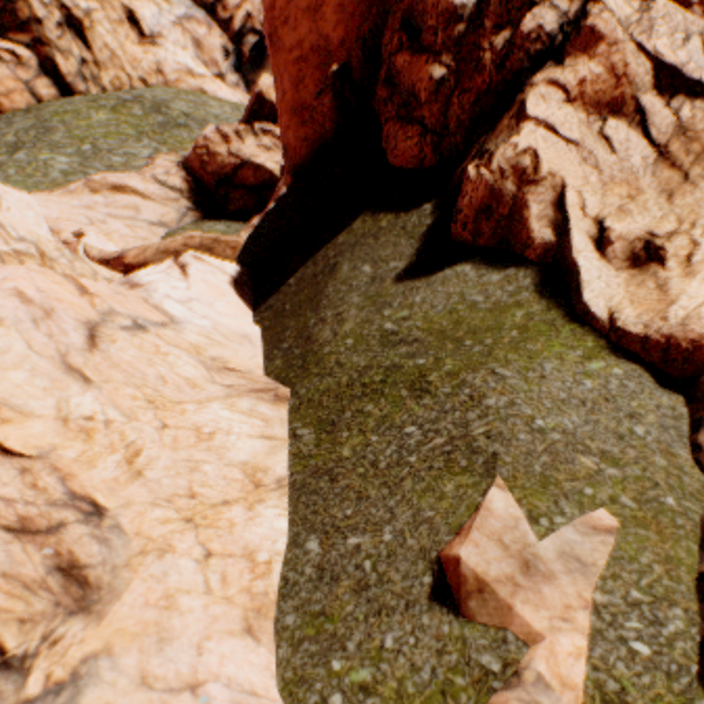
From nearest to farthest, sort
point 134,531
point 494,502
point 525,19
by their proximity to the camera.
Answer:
point 494,502
point 134,531
point 525,19

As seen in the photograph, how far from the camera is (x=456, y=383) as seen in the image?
459 cm

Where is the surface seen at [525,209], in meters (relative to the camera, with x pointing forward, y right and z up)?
(5.88, 1.52, 1.18)

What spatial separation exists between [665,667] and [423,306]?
355cm

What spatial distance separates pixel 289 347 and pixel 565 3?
14.9ft

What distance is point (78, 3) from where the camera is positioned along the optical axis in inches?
2382

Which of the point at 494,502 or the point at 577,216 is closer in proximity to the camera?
the point at 494,502

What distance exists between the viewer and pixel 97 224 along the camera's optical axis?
32.4 meters

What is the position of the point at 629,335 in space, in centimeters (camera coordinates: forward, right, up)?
(463, 198, 10)

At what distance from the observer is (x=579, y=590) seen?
124 inches

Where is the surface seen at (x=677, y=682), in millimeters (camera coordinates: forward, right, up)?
(2753, 1499, -1515)

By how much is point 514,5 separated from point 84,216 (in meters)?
28.9

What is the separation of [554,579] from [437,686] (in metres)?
0.80

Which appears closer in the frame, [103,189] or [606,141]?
[606,141]

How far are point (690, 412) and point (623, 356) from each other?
0.61 meters

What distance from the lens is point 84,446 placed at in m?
4.37

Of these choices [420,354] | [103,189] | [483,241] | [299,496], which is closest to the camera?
[299,496]

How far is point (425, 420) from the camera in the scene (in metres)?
4.45

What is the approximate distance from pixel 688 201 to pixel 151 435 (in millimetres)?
4750

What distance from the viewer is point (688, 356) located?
14.4ft

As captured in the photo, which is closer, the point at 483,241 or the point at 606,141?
the point at 483,241

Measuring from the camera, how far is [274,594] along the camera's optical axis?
3727 millimetres

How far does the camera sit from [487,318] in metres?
5.32
